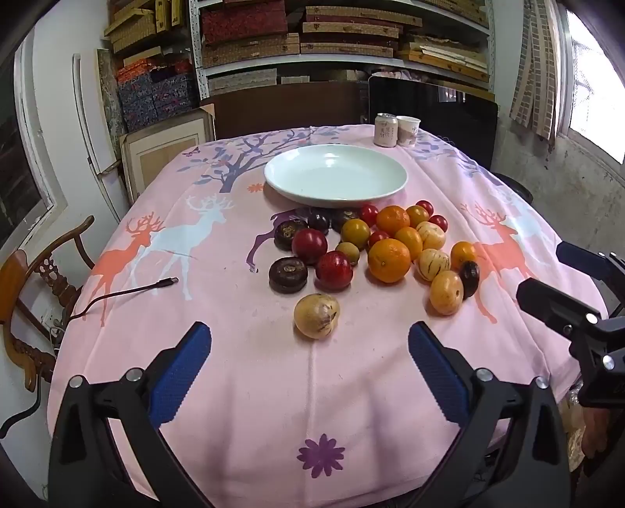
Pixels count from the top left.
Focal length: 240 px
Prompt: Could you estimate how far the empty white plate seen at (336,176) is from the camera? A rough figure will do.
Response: 44 cm.

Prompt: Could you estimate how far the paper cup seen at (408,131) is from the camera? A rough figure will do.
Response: 56 cm.

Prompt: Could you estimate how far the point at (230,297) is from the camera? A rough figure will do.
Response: 25 cm.

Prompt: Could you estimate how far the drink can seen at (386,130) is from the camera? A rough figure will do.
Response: 56 cm.

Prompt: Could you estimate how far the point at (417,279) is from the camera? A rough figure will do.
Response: 25 cm.

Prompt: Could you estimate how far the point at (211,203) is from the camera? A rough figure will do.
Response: 40 cm.

